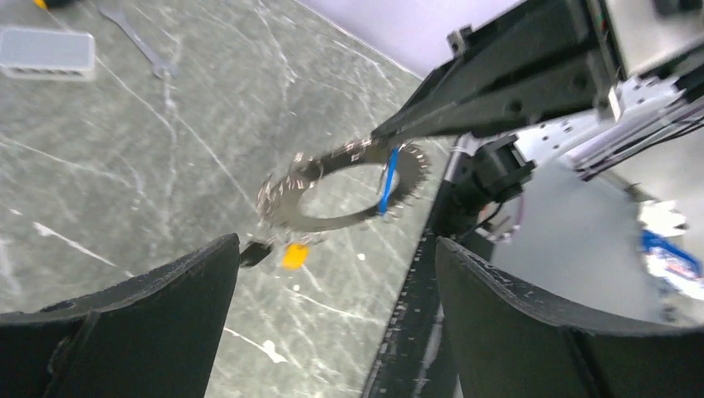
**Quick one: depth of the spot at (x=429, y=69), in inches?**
It's 31.2 in away.

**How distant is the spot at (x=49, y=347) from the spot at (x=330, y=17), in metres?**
Approximately 0.806 m.

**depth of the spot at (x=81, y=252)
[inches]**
16.0 in.

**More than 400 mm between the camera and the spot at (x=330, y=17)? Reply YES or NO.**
YES

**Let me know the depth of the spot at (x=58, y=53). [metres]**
Roughly 0.484 m.

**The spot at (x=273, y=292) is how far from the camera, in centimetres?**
Approximately 46.0 cm.

